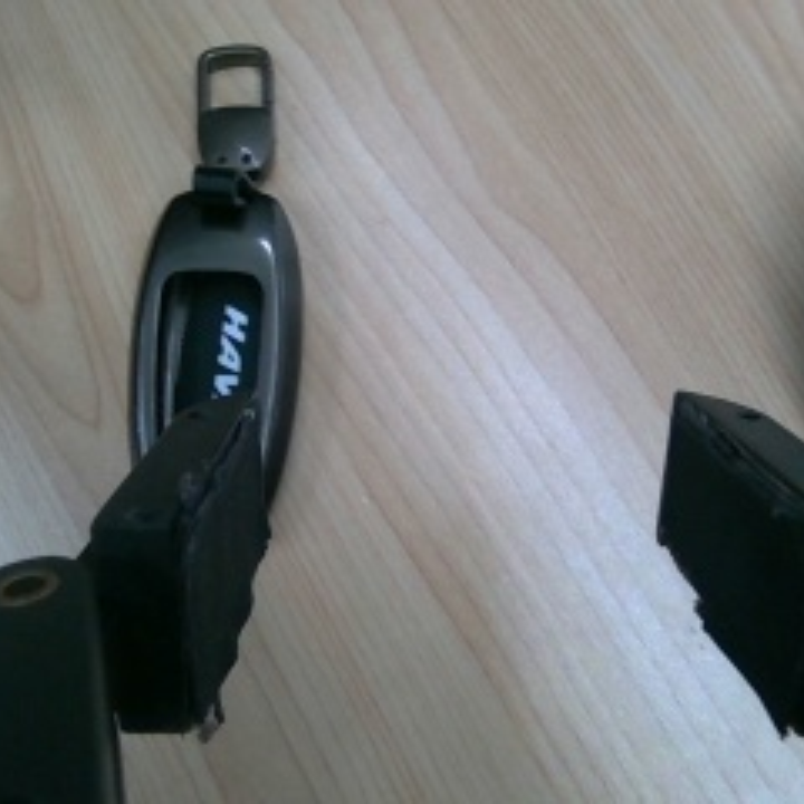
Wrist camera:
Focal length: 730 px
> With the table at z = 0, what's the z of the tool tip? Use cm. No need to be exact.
7 cm.
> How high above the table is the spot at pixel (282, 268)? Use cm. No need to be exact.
2 cm.
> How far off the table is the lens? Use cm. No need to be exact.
18 cm.
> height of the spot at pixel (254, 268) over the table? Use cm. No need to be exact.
2 cm.
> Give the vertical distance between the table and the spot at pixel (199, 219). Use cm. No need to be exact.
2 cm.
